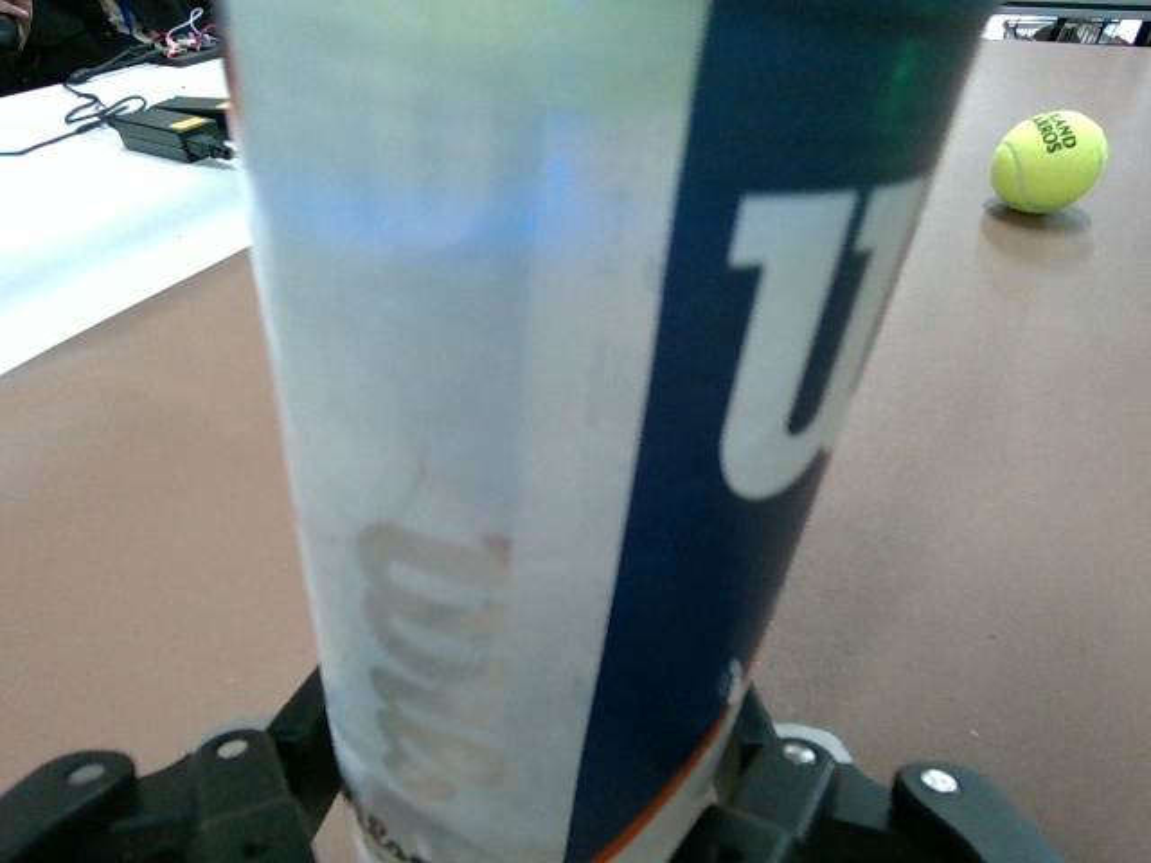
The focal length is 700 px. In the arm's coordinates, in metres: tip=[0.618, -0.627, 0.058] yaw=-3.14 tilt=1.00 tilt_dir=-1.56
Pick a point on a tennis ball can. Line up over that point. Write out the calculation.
Tennis ball can: at (581, 243)
Where the gripper would land: (551, 810)
Gap right in the image ≈ 0.015 m
Gap up in the image ≈ -0.037 m (measured in the arm's xy plane; from this camera angle, the point appears above the landing spot)
Image right, in the arm's axes = (cos(yaw), sin(yaw)) = (cos(-3.14), sin(-3.14)) = (-1.000, -0.002)
Image up, in the arm's axes = (-sin(yaw), cos(yaw)) = (0.002, -1.000)
Move = gap right × image right + gap up × image up = 0.015 × (-1.000, -0.002) + (-0.037) × (0.002, -1.000) = (-0.015, 0.037) m
Target = tip + move = (0.618, -0.627) + (-0.015, 0.037) = (0.603, -0.590) m
Length of the move = √((-0.015)² + 0.037²) = 0.040 m
Lined up already (within 0.02 m)? 0.040 ≥ 0.02, so no
